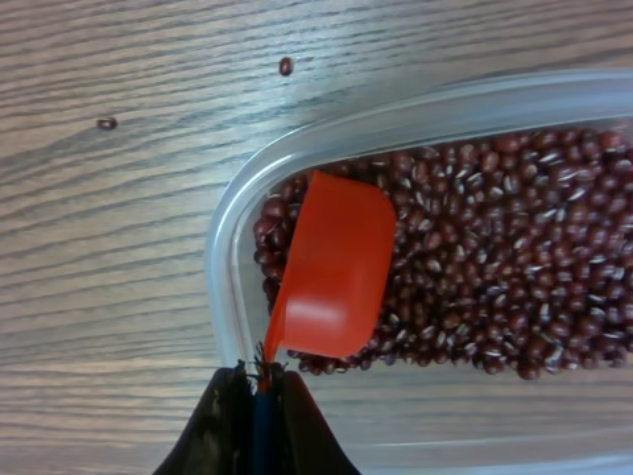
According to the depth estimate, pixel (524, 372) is 0.172 metres from the camera.
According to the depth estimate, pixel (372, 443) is 0.226 metres from the camera.
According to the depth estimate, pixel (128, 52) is 0.176 metres from the camera.
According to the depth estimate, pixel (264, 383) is 0.083 metres from the camera.
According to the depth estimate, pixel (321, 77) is 0.179 metres from the camera.
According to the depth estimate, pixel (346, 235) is 0.131 metres from the camera.
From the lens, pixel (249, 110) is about 0.182 metres away.
